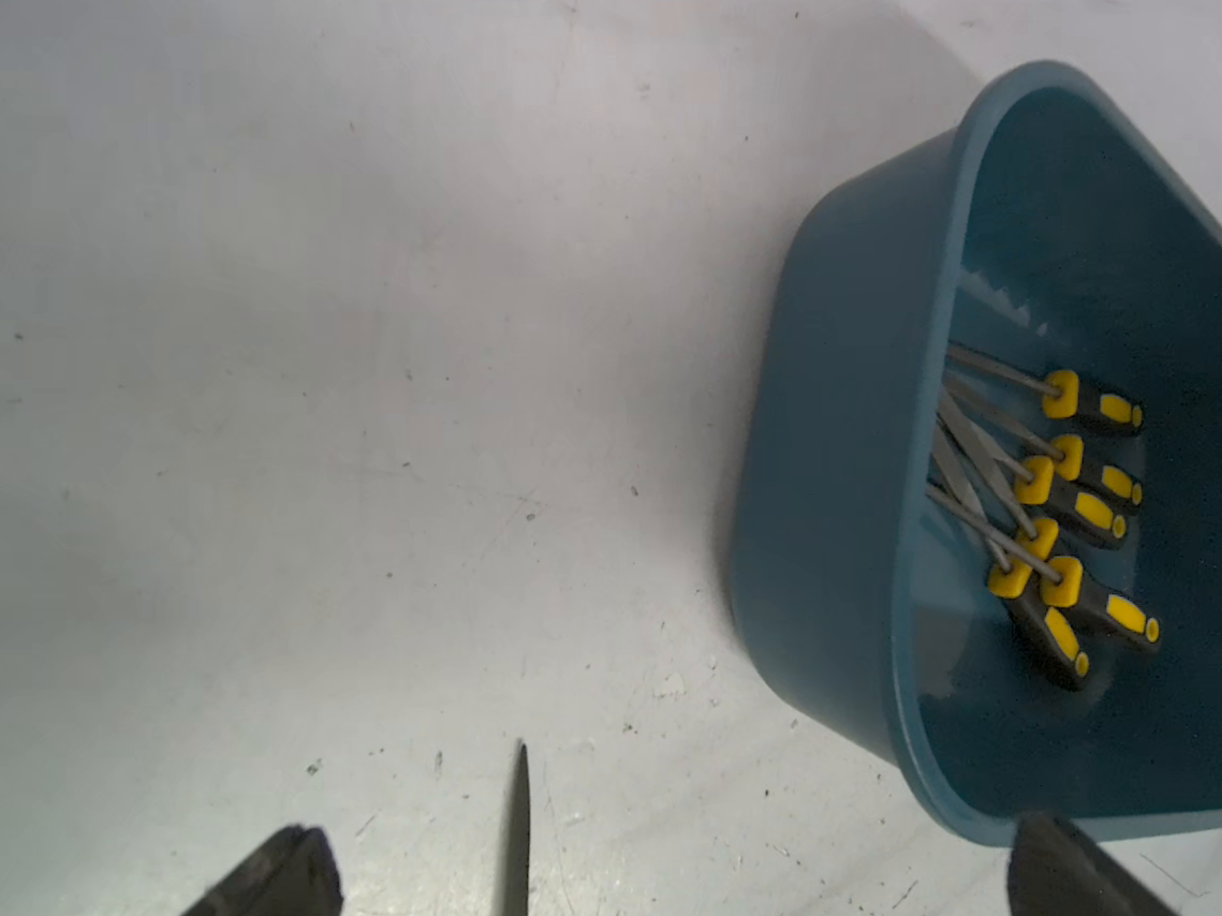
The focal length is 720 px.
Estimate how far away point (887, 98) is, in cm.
23.3
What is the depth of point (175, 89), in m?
0.12
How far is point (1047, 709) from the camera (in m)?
0.28
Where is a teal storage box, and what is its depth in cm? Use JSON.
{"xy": [1027, 240], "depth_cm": 22.5}
